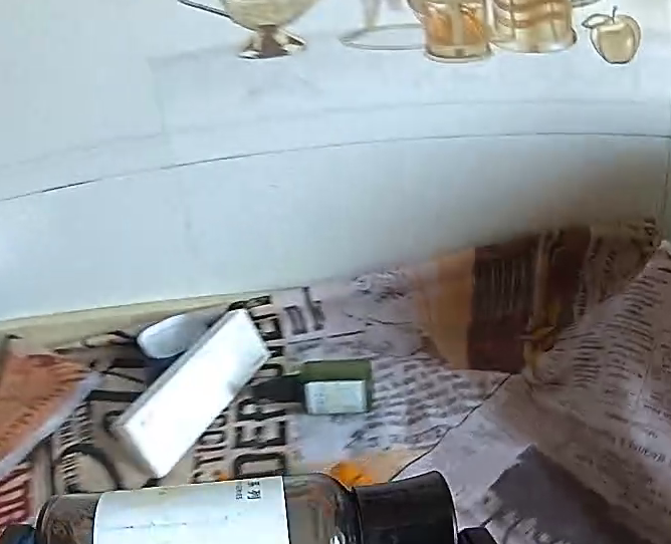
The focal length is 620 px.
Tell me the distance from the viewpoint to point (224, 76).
approx. 17.5 inches
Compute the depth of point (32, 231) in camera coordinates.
approx. 19.4 inches
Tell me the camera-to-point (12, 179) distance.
approx. 18.5 inches
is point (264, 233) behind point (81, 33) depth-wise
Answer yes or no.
yes
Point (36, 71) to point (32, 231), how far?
approx. 5.6 inches
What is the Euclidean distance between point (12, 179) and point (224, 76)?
approx. 7.9 inches
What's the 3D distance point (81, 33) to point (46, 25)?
approx. 1.2 inches
